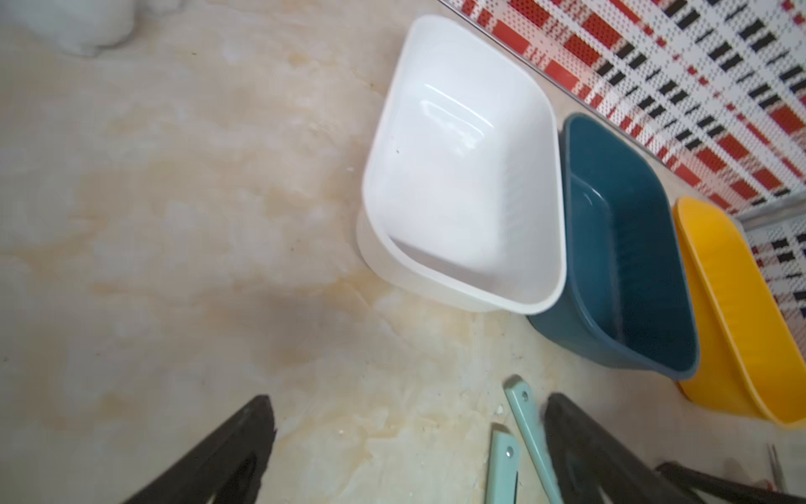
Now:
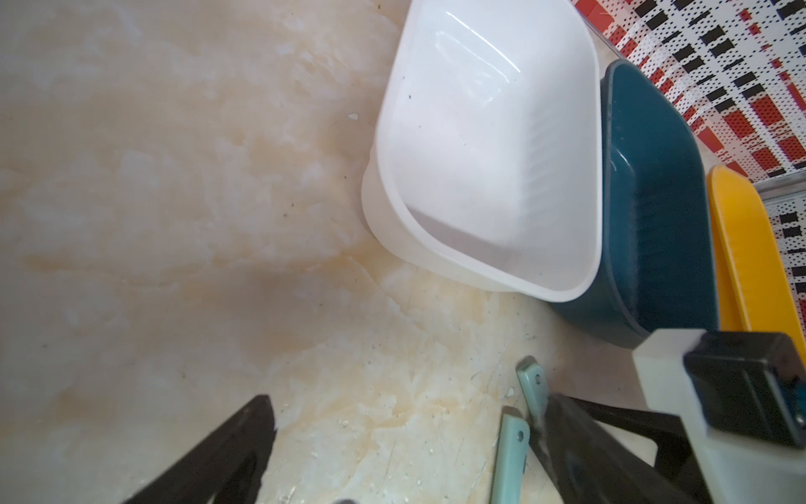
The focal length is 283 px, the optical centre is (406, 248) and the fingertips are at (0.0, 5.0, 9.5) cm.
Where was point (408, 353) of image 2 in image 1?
[399, 369]
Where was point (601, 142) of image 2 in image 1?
[561, 179]
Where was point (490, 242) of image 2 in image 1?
[471, 269]
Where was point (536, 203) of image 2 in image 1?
[512, 234]
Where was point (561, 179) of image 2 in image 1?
[531, 211]
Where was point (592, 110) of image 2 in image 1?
[551, 153]
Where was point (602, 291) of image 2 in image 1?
[571, 305]
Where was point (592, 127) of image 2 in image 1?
[552, 166]
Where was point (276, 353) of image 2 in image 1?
[281, 365]
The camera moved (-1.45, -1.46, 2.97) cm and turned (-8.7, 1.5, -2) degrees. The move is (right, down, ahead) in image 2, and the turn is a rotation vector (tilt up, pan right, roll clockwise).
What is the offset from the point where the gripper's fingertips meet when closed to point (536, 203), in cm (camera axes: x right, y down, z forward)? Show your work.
Match in image 1: (512, 234)
Lens distortion: small
With the camera's turn undone = (512, 234) rotated by (8.7, -1.5, 2) degrees = (507, 194)
Shift in x = 507 − 536 = -29 px
Pixels from centre = 507 − 406 = 101 px
Depth = (focal length × move right − pixels from centre × move ahead) / shift = (283 × (-1.45) − 101 × 2.97) / (-29) = (-410.35 − 299.97) / (-29) = -710.32 / (-29) = 24.5 cm
Right of the camera ≈ 11.2 cm
Down from the camera ≈ -3.6 cm
Offset = (right, down, depth) − fingertips = (11.2, -3.6, 24.5) − (0.0, 5.0, 9.5) = (11.2, -8.6, 15.0) cm
Between the fingers? no
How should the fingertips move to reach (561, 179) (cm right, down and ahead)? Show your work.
Match in image 1: (531, 211)
Lens distortion: small
With the camera's turn undone = (531, 211) rotated by (8.7, -1.5, 2) degrees = (528, 171)
Shift in x = 528 − 561 = -33 px
Pixels from centre = 528 − 406 = 122 px
Depth = (focal length × move right − pixels from centre × move ahead) / shift = (283 × (-1.45) − 122 × 2.97) / (-33) = (-410.35 − 362.34) / (-33) = -772.69 / (-33) = 23.4 cm
Right of the camera ≈ 12.8 cm
Down from the camera ≈ -5.4 cm
Offset = (right, down, depth) − fingertips = (12.8, -5.4, 23.4) − (0.0, 5.0, 9.5) = (12.8, -10.4, 13.9) cm
Between the fingers? no
